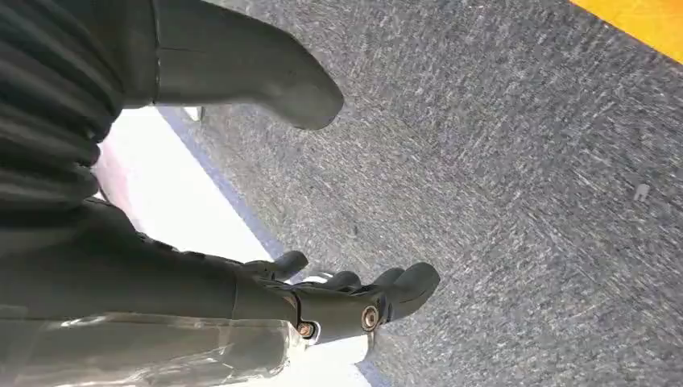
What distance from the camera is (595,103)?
48.7cm

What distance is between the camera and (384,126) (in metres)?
0.776

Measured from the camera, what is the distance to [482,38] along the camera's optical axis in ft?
1.860

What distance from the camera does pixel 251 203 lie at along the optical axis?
1363 mm

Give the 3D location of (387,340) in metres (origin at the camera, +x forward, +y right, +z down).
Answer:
(1.061, 0.137, 0.441)

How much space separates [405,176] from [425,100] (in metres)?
0.177

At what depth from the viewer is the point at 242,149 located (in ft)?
4.147

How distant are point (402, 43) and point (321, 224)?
594 mm

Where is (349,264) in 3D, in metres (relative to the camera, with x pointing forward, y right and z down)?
(1.058, 0.024, 0.208)

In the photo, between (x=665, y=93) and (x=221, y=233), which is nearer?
(x=665, y=93)

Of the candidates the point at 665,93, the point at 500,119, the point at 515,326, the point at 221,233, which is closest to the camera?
the point at 665,93

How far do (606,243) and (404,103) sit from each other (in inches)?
16.84

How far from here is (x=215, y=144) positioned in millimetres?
1389

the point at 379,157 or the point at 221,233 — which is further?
the point at 221,233

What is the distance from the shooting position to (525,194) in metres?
0.602

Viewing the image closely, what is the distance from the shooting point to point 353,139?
0.858m

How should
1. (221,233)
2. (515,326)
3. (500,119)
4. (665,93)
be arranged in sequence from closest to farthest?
(665,93), (500,119), (515,326), (221,233)

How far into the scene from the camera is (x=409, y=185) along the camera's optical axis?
784 millimetres

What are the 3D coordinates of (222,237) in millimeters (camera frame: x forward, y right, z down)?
(1519, -520, 180)

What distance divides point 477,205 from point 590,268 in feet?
0.683

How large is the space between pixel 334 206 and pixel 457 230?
385 millimetres

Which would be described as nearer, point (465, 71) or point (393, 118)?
point (465, 71)

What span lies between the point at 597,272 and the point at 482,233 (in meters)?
0.194
